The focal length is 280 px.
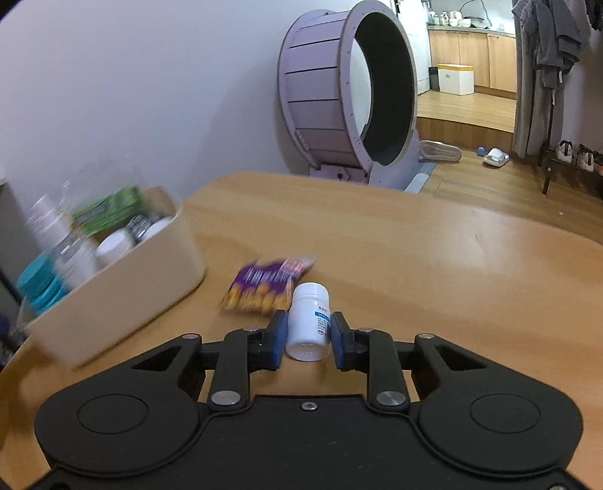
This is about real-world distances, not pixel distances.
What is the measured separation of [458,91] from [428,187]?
1846mm

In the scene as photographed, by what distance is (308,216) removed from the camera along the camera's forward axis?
289 millimetres

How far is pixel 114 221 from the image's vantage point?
0.244m

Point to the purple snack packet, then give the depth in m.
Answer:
[266, 287], 0.202 m

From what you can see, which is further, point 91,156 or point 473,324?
point 91,156

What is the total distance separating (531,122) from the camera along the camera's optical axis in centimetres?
107.7

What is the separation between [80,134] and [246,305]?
30.78 inches

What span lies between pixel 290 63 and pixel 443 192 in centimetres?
89.3

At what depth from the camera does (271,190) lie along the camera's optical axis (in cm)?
35.7

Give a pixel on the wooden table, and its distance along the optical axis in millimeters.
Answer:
(433, 271), 199 millimeters

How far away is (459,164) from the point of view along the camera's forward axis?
4.616 feet

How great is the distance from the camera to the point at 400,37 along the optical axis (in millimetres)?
1015

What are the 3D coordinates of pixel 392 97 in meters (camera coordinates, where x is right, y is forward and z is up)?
(0.468, 1.353, 0.868)

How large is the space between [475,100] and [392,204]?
2667 millimetres

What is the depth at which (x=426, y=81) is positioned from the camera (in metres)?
2.381

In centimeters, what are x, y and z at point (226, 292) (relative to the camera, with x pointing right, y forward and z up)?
(-6.9, 22.8, -3.3)

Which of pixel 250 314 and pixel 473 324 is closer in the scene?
pixel 473 324

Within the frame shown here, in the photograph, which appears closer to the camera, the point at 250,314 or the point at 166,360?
the point at 166,360

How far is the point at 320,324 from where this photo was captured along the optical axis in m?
0.142
